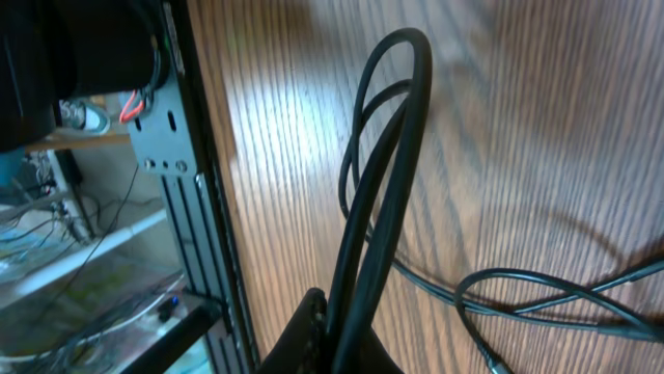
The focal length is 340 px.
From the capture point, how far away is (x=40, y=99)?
0.158 metres

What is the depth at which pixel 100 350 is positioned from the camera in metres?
1.277

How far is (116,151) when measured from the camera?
64.59 inches

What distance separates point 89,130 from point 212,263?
3.914 feet

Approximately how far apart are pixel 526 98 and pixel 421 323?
17.4 cm

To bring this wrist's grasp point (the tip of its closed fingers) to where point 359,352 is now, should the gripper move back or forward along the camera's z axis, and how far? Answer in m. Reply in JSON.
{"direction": "back", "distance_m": 0.035}

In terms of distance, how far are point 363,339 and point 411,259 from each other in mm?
185

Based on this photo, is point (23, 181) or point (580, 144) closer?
point (580, 144)

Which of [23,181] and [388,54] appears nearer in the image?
[388,54]

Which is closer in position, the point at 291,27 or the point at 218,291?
the point at 291,27

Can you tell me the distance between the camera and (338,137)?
231mm

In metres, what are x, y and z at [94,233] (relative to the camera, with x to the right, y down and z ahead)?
(-1.442, 0.275, 2.021)

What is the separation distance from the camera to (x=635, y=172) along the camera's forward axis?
6.57 inches

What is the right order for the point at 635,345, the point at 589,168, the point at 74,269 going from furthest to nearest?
the point at 74,269, the point at 635,345, the point at 589,168

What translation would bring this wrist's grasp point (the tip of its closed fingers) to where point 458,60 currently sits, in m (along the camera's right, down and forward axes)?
(0.069, -0.103, 0.088)

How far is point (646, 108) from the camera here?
15.6 cm

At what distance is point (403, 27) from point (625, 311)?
0.668ft

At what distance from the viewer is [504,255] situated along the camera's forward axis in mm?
210

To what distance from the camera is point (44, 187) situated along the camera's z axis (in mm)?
2069

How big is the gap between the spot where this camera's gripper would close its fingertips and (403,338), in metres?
0.203

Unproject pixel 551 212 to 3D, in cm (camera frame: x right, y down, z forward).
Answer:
(12.4, 1.4, 19.0)

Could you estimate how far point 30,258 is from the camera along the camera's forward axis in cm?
198.2

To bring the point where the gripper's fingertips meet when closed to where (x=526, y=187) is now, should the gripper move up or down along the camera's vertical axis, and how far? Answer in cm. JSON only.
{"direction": "up", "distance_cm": 3.4}

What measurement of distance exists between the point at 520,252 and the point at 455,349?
0.096 meters

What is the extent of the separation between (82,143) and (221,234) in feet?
3.936

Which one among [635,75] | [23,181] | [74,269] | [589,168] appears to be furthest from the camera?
[23,181]

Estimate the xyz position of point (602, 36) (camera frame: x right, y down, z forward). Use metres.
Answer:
(0.124, -0.070, 0.154)
